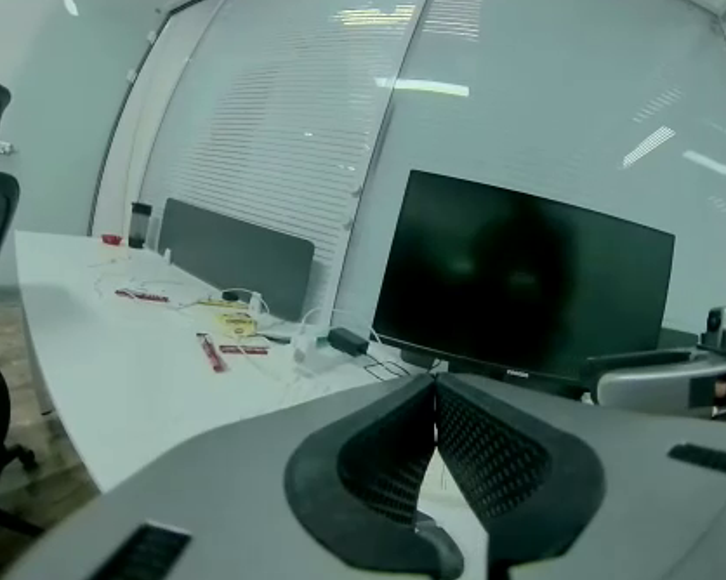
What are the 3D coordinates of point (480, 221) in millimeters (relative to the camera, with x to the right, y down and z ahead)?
(220, -129, 451)

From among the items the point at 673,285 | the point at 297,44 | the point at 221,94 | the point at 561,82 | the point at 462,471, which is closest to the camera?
the point at 462,471

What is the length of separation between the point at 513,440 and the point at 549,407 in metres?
0.017

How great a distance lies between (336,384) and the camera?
543mm

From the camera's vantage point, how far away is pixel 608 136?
0.423 meters

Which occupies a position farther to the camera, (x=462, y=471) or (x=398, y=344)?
(x=398, y=344)

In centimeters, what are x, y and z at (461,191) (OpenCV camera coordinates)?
(18.6, -19.1, 46.0)

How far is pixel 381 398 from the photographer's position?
0.093 metres

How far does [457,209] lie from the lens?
465 millimetres

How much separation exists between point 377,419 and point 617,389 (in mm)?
145

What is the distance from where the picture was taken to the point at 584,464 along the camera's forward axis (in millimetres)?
38

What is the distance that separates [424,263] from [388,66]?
65.5cm

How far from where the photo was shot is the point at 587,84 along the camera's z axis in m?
0.419

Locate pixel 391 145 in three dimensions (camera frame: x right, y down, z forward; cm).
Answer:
(6.6, -40.4, 66.5)

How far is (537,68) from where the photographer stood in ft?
1.551

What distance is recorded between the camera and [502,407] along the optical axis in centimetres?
7.5

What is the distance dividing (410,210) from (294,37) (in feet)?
3.148

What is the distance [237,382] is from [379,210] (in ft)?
1.692

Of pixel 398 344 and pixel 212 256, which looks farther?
pixel 212 256

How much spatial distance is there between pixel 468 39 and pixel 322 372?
3.330 ft

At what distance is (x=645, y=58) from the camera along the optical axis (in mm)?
308

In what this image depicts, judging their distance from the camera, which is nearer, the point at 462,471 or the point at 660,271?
the point at 462,471

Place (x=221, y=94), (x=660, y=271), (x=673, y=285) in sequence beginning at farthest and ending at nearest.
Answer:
(x=221, y=94)
(x=673, y=285)
(x=660, y=271)
